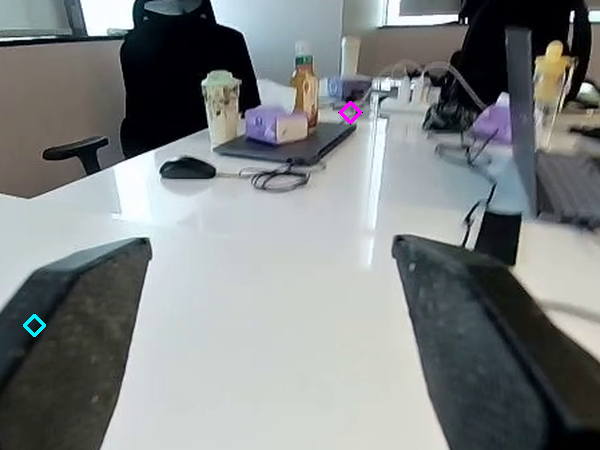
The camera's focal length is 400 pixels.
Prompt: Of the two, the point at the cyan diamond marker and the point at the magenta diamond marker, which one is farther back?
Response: Probably the point at the magenta diamond marker.

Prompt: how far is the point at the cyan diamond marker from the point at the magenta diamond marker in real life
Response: My estimate is 1234 millimetres.

